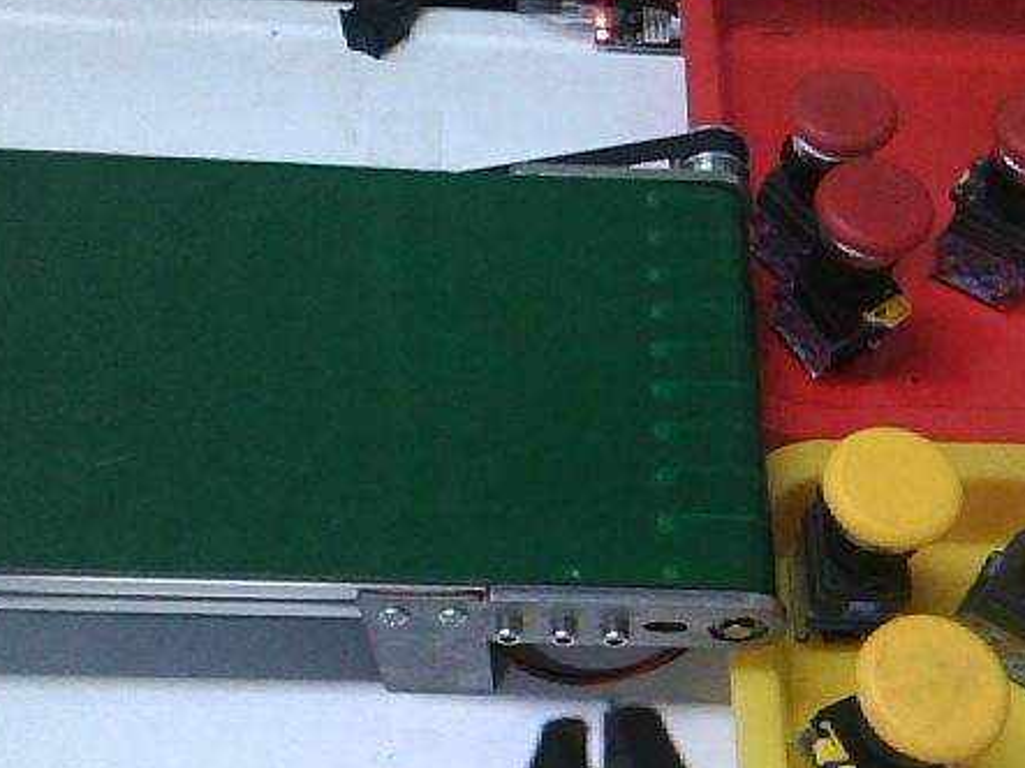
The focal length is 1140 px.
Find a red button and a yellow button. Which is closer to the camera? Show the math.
Red button: pixel (843, 112), depth ≈ 38.3 cm
Yellow button: pixel (894, 493), depth ≈ 30.9 cm
Compare the depths: 30.9 < 38.3
Closer to the camera: yellow button
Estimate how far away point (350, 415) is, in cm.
32.2
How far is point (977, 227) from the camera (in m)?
0.418
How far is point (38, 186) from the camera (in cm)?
35.9
